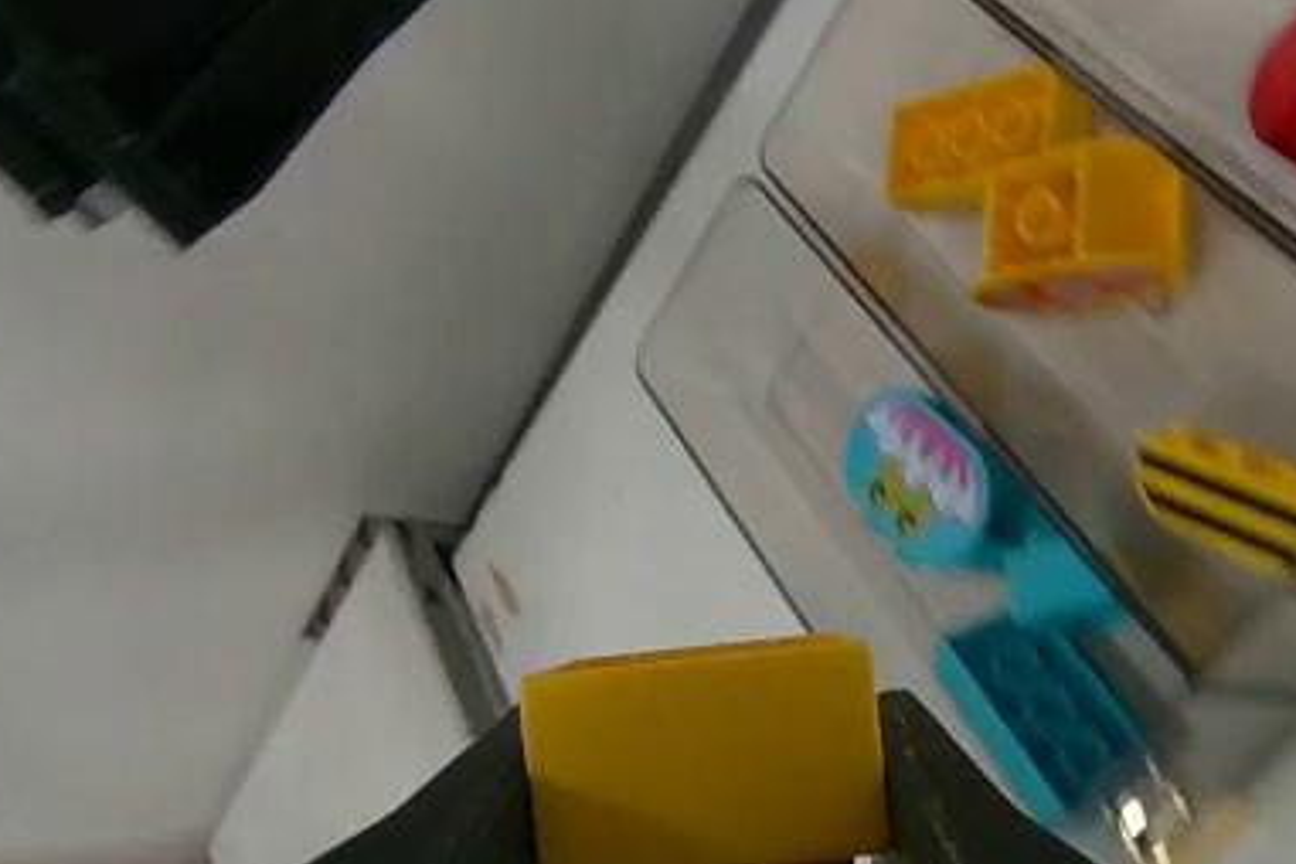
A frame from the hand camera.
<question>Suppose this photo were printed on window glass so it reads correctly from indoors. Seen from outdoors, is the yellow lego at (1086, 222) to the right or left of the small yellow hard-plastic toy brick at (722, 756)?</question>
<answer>Left.</answer>
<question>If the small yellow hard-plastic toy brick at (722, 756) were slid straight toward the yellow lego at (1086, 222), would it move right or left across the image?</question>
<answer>Right.</answer>
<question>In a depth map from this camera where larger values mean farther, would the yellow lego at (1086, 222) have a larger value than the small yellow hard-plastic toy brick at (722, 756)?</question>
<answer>Yes.</answer>
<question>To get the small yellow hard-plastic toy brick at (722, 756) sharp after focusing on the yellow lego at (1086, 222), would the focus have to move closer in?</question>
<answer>Yes.</answer>
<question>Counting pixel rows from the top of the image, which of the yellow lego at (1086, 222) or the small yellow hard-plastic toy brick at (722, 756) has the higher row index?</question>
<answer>The small yellow hard-plastic toy brick.</answer>
